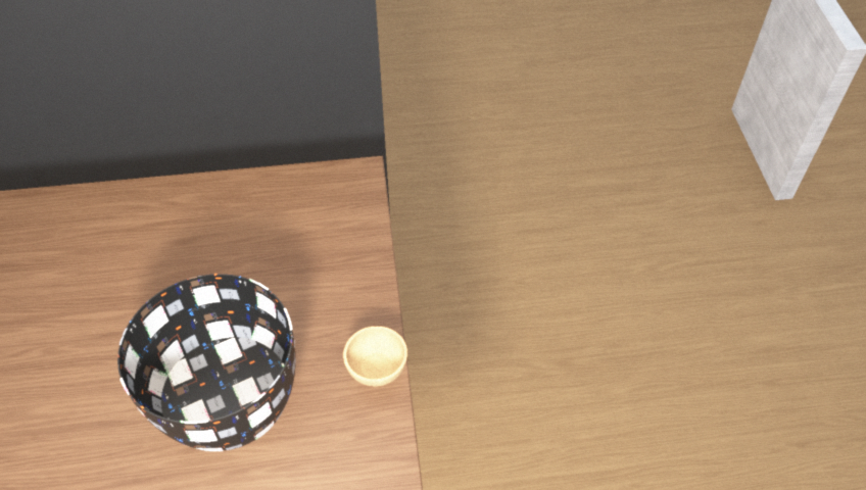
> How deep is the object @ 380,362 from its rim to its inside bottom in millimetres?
34
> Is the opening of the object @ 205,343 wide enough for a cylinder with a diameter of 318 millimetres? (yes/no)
no
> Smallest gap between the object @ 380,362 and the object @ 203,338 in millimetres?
63
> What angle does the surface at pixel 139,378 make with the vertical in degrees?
10
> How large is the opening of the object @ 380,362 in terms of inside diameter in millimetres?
76
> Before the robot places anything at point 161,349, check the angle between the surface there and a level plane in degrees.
76
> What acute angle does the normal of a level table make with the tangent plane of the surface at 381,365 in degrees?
90
